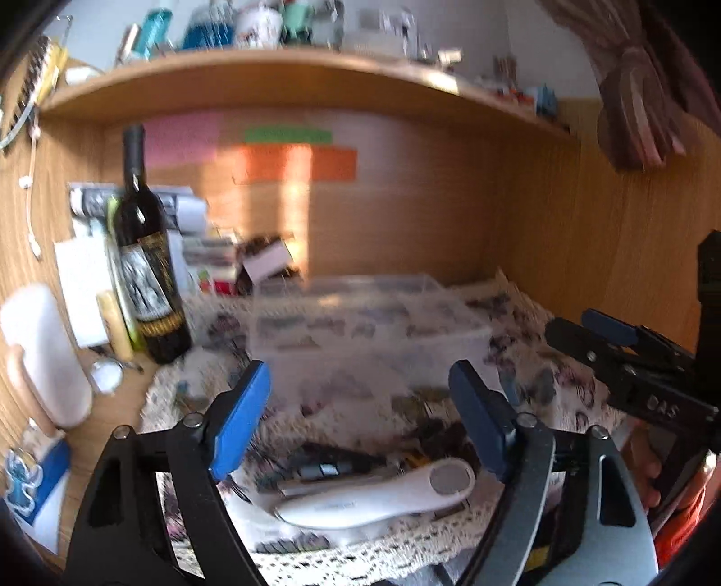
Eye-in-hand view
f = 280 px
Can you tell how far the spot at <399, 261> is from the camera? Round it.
21 inches.
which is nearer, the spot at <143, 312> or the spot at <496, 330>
The spot at <143, 312>.
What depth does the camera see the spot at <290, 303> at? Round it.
16 inches.
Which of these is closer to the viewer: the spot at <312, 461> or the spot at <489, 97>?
The spot at <312, 461>.
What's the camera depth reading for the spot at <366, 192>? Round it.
18 inches.
